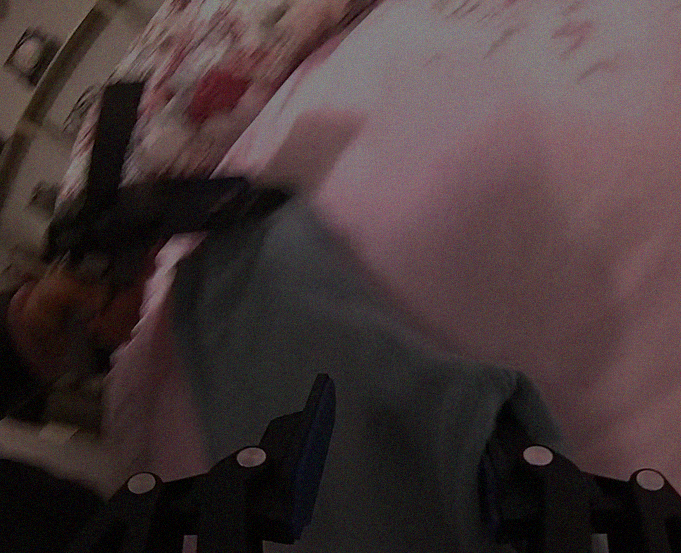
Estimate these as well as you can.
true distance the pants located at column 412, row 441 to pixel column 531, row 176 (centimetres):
12.8
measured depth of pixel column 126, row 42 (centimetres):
159.3
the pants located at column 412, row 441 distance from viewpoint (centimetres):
13.7
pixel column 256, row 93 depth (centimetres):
39.4
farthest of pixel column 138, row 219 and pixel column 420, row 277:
pixel column 138, row 219
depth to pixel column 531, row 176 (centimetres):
15.8
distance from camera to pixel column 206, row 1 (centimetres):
38.7
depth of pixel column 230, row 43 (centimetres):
35.4
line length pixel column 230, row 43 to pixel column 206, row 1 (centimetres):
12.4
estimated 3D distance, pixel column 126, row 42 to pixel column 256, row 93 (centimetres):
197.3
